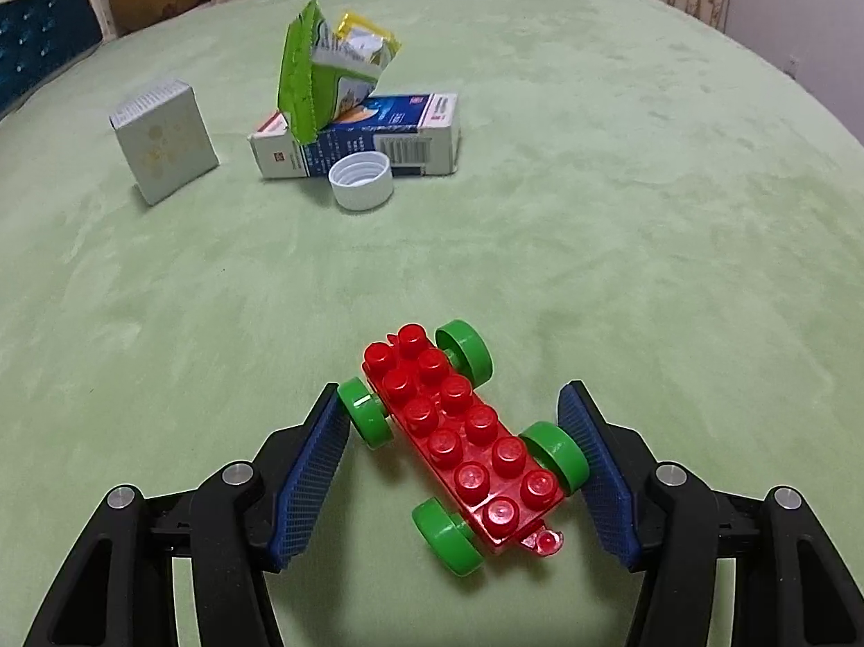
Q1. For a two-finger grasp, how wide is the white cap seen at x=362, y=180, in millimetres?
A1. 31 mm

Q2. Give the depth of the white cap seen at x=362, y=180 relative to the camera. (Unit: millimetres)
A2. 214 mm

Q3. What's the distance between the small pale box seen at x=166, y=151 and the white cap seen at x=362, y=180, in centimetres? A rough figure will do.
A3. 14 cm

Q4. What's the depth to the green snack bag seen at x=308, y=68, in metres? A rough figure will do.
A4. 0.18 m

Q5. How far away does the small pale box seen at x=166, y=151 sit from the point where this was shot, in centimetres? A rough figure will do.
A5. 22 cm

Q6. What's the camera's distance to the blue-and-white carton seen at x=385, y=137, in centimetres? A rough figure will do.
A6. 21 cm

